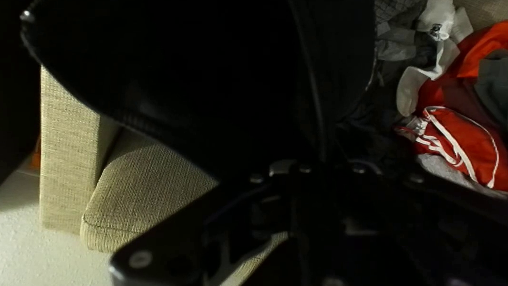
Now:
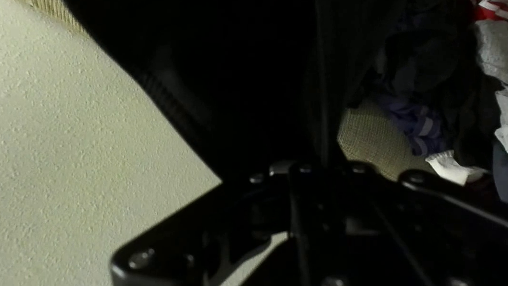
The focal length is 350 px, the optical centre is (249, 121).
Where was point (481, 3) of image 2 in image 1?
[417, 140]
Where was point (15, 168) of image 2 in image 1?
out of view
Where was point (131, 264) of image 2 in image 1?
on the gripper
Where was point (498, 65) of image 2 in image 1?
hidden
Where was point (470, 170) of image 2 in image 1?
hidden
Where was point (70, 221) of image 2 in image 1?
out of view
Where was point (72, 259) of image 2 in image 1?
out of view
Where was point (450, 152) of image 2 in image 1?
hidden
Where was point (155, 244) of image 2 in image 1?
on the gripper
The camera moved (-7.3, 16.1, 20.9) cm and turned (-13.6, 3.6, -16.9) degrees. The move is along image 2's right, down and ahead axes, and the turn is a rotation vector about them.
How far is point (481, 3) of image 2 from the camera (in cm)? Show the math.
Match in image 1: (417, 140)
Lens distortion: small
Without the rotation = (417, 140) rotated by (13.6, -3.6, 16.9) degrees = (390, 102)
Disparity in y = 102 - 3 = 99 px
Pixels from centre = 102 - 121 = -19 px
Depth = (focal length * move down - pixels from centre * move ahead) / disparity = (350 * 16.1 - (-19) * 20.9) / 99 = (5635 - (-397.1)) / 99 = 6032.1 / 99 = 60.9 cm
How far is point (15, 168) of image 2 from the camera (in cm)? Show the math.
Match in image 1: out of view, so can't triangulate
Depth by eye ~ 49.6 cm
